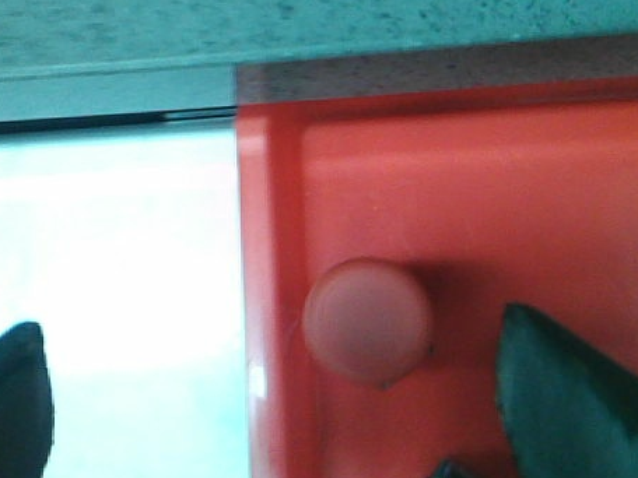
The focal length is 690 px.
Q: Straight-line distance, gripper fingertips to the red tray at <574, 210>?
a. 358 millimetres b. 189 millimetres
A: b. 189 millimetres
